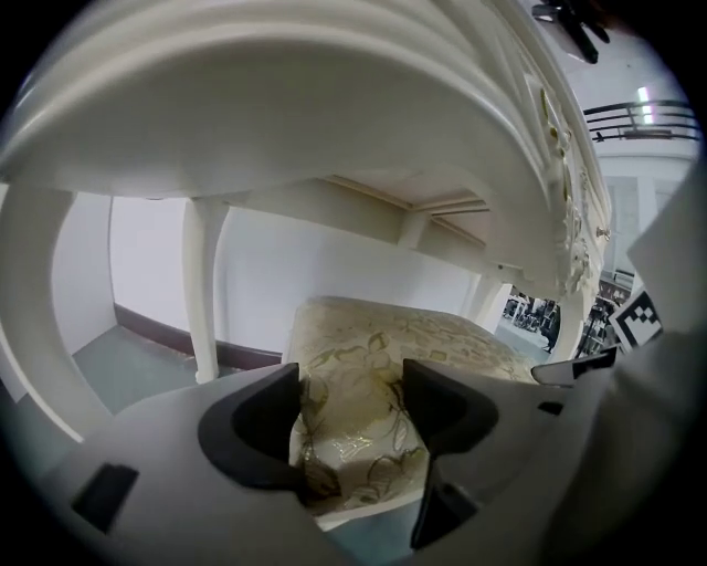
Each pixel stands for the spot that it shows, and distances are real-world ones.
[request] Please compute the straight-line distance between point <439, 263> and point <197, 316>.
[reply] About 74.2 cm apart.
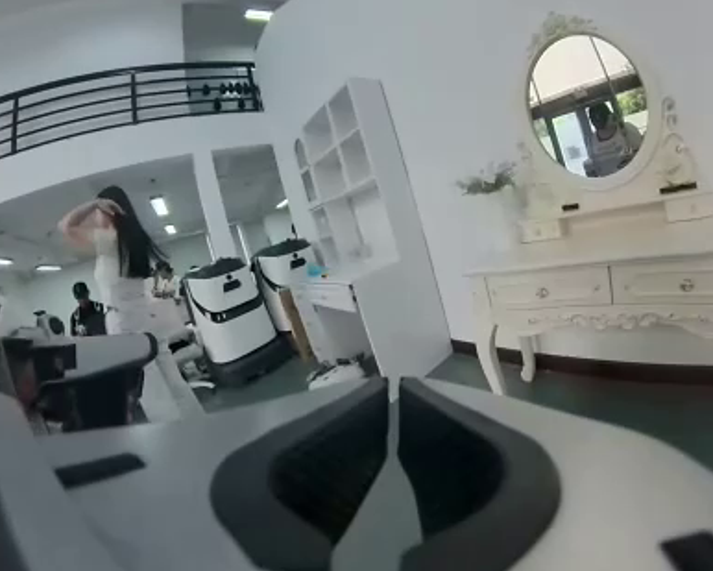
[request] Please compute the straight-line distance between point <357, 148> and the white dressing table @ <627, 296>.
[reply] About 150.8 cm apart.
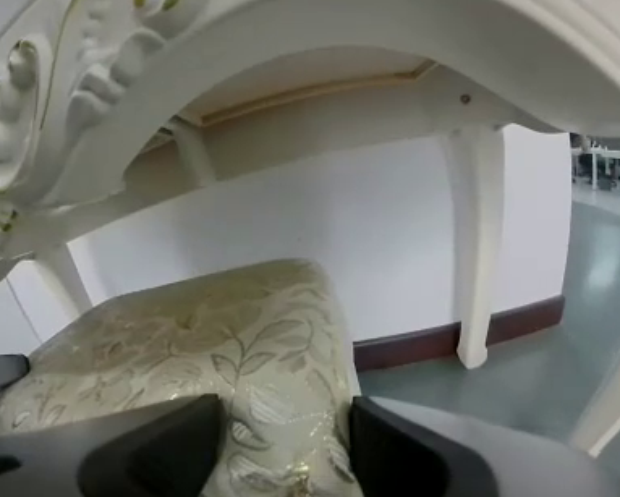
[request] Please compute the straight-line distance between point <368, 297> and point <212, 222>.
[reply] About 39.2 cm apart.
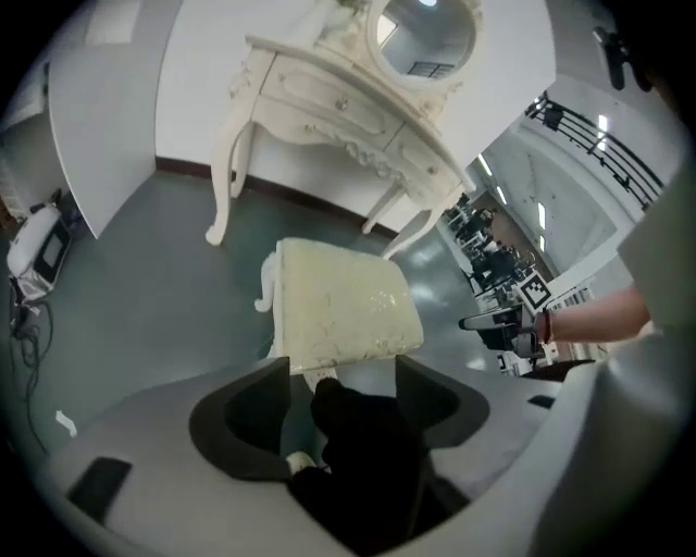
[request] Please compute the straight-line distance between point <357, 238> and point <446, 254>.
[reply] About 178.3 cm apart.
